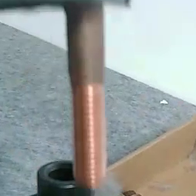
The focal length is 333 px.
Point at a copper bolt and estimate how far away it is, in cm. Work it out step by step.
Position in the image: (87, 96)
Endpoints: (84, 3), (89, 188)
Size in the image = √((89 − 84)² + (188 − 3)²) = 185 px
Physical size ≈ 5.5 cm
Distance from the camera = focal length × physical size / size in the image = 333 × 5.5 / 185 = 9.9 cm
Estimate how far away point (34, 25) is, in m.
0.574
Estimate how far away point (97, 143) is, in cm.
10.4
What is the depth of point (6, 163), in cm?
31.2
